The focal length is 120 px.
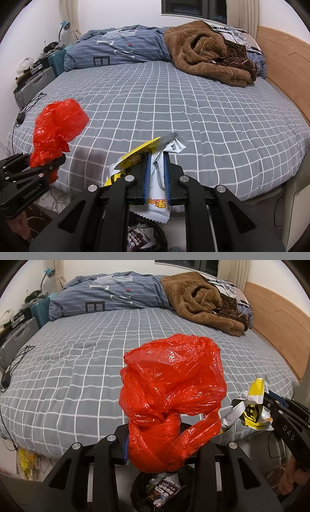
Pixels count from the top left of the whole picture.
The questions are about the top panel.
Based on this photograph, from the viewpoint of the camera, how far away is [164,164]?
9.8 centimetres

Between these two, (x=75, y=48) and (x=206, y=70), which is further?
(x=75, y=48)

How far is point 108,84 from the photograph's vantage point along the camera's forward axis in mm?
514

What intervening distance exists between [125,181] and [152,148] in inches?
1.88

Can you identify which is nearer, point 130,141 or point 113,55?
point 130,141

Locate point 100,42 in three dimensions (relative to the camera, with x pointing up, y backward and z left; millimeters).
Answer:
(680, -706, 466)

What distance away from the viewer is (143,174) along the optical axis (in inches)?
3.14

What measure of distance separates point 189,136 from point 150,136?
96mm

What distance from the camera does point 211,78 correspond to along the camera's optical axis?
58.4 centimetres

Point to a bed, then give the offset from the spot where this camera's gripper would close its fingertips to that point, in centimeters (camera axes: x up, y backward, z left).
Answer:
(194, 109), offset (9.4, -24.4, -11.6)

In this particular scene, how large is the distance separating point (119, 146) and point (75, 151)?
123 millimetres

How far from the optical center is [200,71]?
0.585 m

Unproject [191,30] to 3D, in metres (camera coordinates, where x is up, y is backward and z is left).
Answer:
(0.703, -0.641, -0.249)

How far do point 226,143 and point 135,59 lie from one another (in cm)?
82.2

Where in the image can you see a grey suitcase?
(33, 85)

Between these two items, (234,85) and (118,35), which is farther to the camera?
(118,35)

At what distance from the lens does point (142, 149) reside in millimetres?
108

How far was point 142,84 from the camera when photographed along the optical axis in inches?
19.72

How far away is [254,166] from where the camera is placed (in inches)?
8.44
